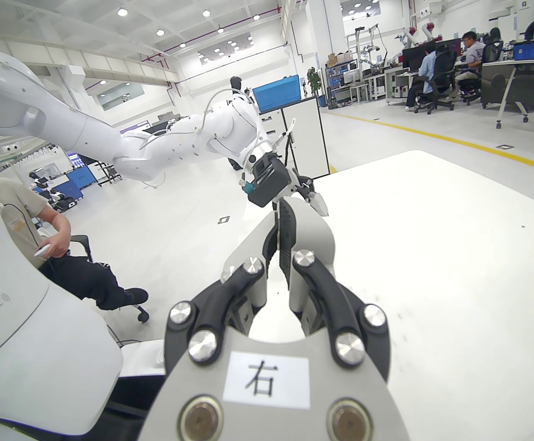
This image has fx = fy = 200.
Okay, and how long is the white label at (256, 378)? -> 0.9 in.
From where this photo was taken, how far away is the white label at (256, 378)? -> 2.1 in.
